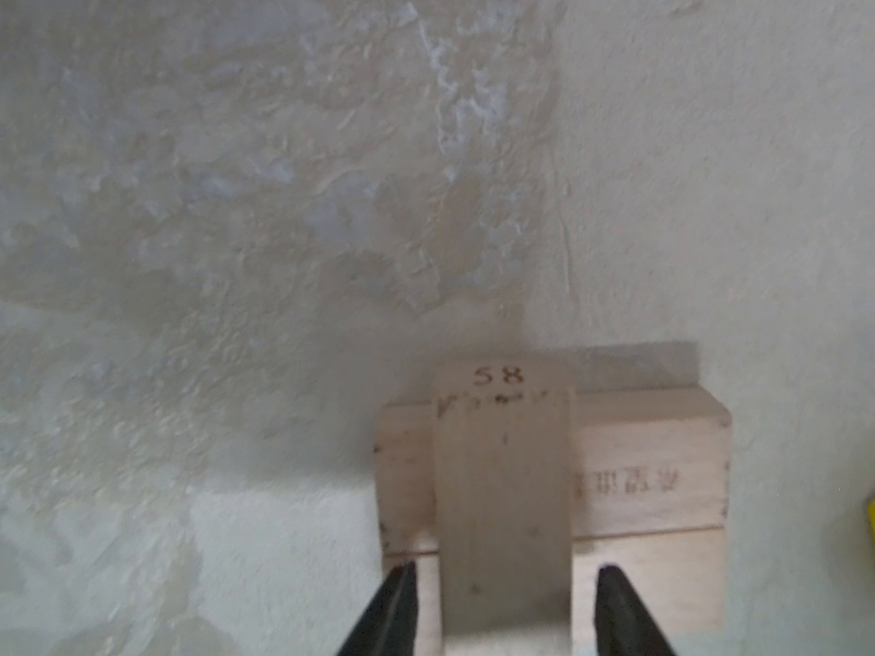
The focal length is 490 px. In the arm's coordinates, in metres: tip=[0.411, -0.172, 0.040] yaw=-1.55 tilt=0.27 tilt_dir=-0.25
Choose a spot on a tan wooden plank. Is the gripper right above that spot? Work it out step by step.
Tan wooden plank: at (501, 510)
Spot straight below the gripper: (503, 550)
Offset right in the image ≈ -0.001 m
Offset up in the image ≈ 0.012 m
Image right, in the arm's axes = (cos(yaw), sin(yaw)) = (cos(-1.55), sin(-1.55)) = (0.021, -1.000)
Image up, in the arm's axes = (-sin(yaw), cos(yaw)) = (1.000, 0.021)
Move = offset right × image right + offset up × image up = -0.001 × (0.021, -1.000) + 0.012 × (1.000, 0.021) = (0.012, 0.001) m
Goal = tip + move = (0.411, -0.172) + (0.012, 0.001) = (0.423, -0.171) m
Length of the move = √(0.012² + 0.001²) = 0.012 m
Lined up (within 0.02 m)? 0.012 < 0.02, so yes
